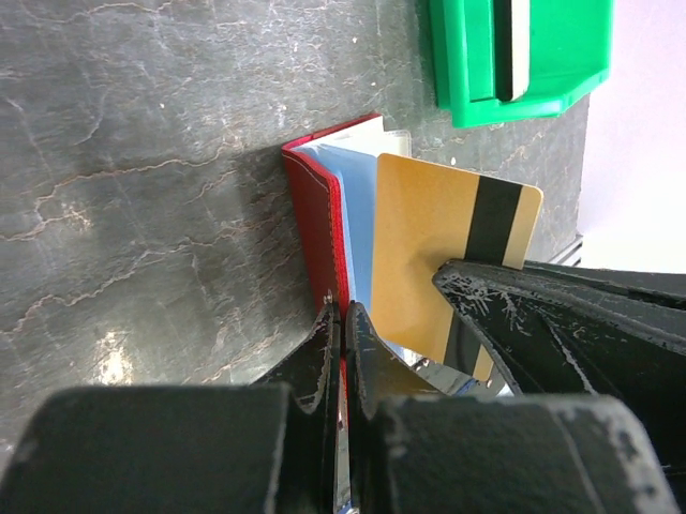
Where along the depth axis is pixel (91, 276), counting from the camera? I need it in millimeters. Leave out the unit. 139
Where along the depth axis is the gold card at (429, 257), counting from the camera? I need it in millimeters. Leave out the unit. 150
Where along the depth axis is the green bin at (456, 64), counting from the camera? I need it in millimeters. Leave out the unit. 249
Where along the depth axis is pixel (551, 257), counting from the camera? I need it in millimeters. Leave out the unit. 610
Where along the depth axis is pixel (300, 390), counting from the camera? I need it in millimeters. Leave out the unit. 75
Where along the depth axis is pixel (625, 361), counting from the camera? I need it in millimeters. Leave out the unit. 119
